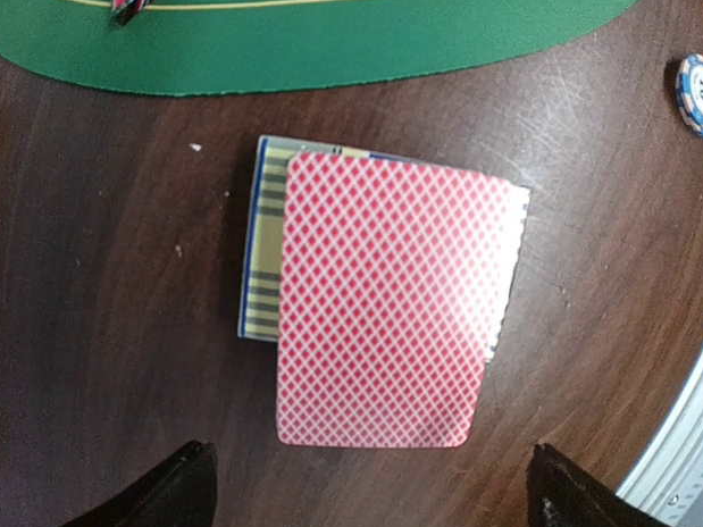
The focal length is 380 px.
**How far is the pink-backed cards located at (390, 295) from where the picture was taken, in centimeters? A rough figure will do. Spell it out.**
eleven centimetres

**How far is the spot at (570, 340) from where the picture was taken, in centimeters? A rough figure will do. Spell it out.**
fifteen centimetres

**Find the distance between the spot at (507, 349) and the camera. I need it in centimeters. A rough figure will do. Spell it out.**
fifteen centimetres

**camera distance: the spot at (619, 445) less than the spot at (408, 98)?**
nope

